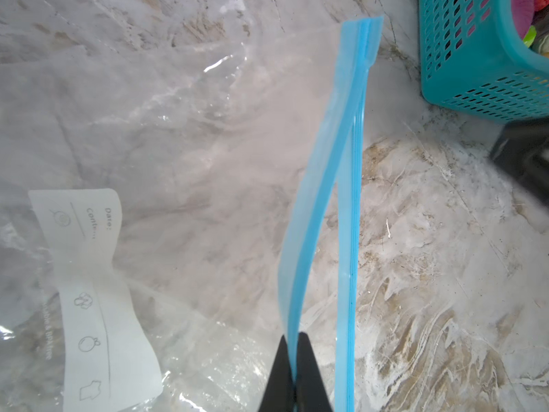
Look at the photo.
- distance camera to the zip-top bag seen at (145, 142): 19 centimetres
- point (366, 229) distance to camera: 23 centimetres
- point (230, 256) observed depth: 20 centimetres
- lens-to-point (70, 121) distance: 18 centimetres
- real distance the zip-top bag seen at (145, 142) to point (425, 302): 30 centimetres
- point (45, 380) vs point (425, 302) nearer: point (45, 380)
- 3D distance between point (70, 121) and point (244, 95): 13 centimetres
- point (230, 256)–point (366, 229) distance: 14 centimetres
